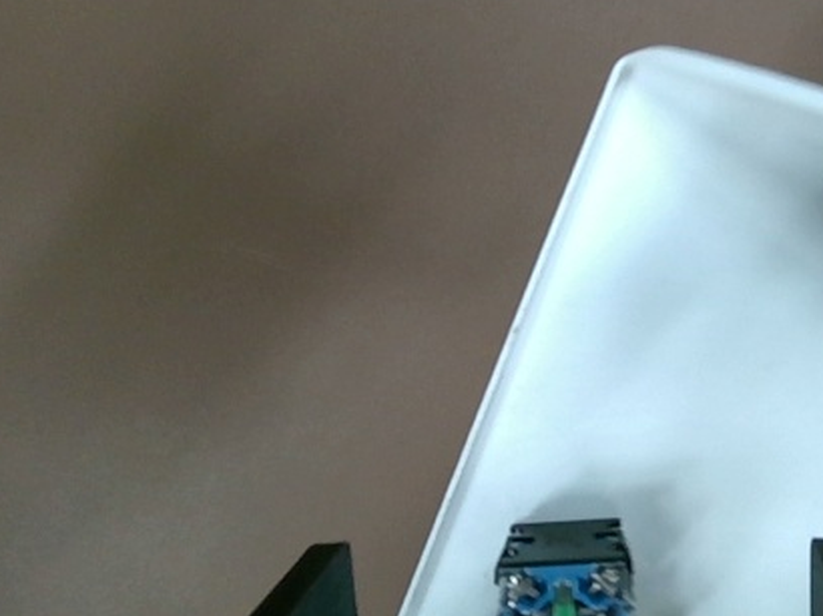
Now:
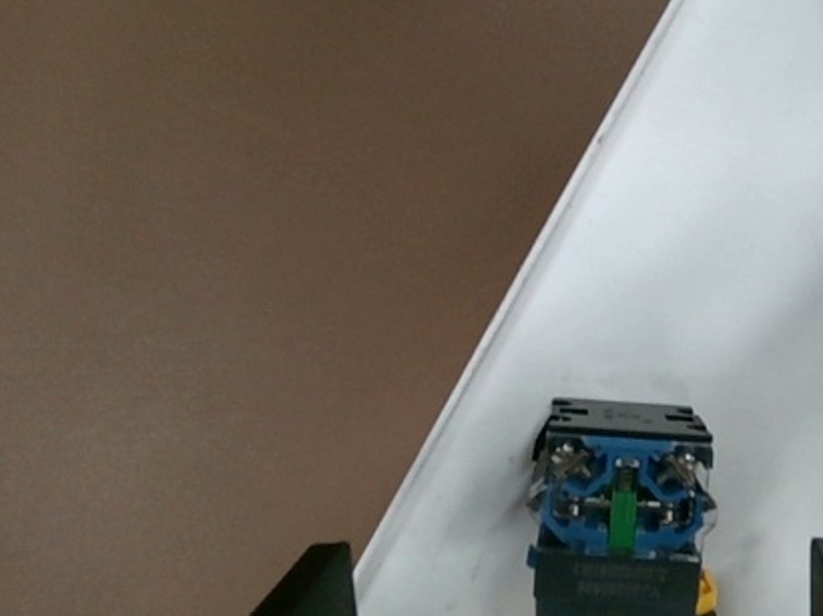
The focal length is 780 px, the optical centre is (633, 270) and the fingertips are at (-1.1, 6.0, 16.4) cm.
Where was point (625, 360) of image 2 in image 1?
[564, 488]
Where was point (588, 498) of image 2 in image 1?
[537, 613]
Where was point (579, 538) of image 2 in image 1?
out of view
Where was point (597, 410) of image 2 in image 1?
[541, 536]
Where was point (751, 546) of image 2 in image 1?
out of view
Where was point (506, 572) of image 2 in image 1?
out of view
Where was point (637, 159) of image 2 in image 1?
[550, 335]
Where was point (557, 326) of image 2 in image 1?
[506, 469]
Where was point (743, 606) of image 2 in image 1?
out of view
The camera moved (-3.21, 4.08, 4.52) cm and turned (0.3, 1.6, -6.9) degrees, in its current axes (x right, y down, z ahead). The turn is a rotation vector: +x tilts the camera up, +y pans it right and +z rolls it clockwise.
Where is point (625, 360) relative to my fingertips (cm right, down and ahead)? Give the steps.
Same point in image 1: (564, 488)
Lens distortion: small
With the camera's turn undone = (564, 488) rotated by (-0.3, -1.6, 6.9) degrees = (516, 482)
Shift in y = 482 - 360 = 122 px
Pixels from centre = 482 - 270 = 212 px
Depth = (focal length * move down - pixels from centre * move ahead) / shift = (780 * 4.08 - 212 * 4.52) / 122 = (3182.4 - 958.24) / 122 = 2224.16 / 122 = 18.2 cm
Right of the camera = (x - centre x) * depth / focal length = (625 - 633) * 18.2 / 780 = -0.2 cm
Down from the camera = (y - centre y) * depth / focal length = (360 - 270) * 18.2 / 780 = 2.1 cm
Offset = (right, down, depth) - fingertips = (-0.2, 2.1, 18.2) - (-1.1, 6.0, 16.4) = (0.9, -3.9, 1.8) cm
Between the fingers? no
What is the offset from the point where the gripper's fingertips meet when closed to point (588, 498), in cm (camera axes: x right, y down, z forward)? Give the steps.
Same point in image 1: (537, 613)
Lens distortion: small
With the camera's turn undone = (537, 613) rotated by (-0.3, -1.6, 6.9) degrees = (473, 604)
Shift in x = 473 - 588 = -115 px
Pixels from centre = 473 - 633 = -160 px
Depth = (focal length * move right - pixels from centre * move ahead) / shift = (780 * (-3.21) - (-160) * 4.52) / (-115) = (-2503.8 - (-723.2)) / (-115) = -1780.6 / (-115) = 15.5 cm
Right of the camera = (x - centre x) * depth / focal length = (588 - 633) * 15.5 / 780 = -0.9 cm
Down from the camera = (y - centre y) * depth / focal length = (498 - 270) * 15.5 / 780 = 4.5 cm
Offset = (right, down, depth) - fingertips = (-0.9, 4.5, 15.5) - (-1.1, 6.0, 16.4) = (0.2, -1.5, -0.9) cm
Between the fingers? maybe
